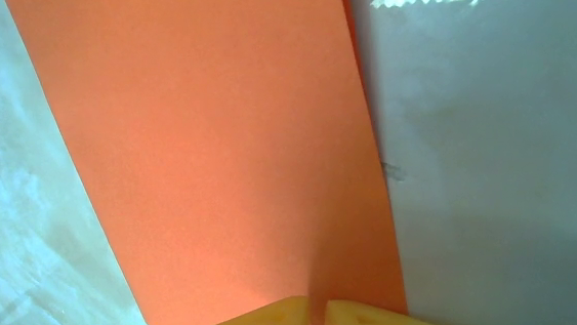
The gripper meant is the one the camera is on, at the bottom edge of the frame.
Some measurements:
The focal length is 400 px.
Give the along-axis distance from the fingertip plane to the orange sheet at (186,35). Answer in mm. 11
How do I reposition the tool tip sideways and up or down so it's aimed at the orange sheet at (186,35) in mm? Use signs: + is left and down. (27, -61)
